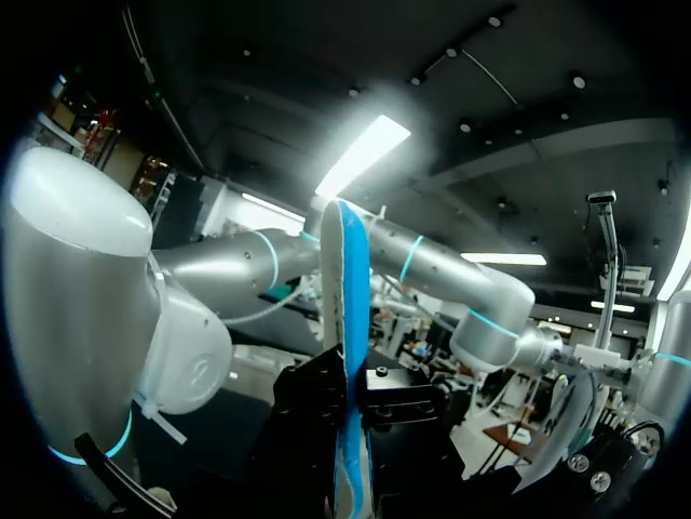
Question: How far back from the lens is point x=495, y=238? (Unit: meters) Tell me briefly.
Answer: Point x=495, y=238 sits about 3.2 m away.

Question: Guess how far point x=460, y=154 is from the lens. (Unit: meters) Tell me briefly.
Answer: Depth: 2.0 m.

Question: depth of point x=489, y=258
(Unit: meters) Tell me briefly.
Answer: It's about 3.6 m away.

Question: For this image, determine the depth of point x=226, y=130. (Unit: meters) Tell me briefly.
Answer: It's roughly 2.9 m from the lens.

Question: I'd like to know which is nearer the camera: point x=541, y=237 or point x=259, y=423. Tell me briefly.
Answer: Point x=259, y=423.

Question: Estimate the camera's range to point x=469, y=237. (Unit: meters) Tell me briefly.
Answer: 3.5 m.

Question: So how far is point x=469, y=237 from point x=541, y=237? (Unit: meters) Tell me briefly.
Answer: About 1.3 m.

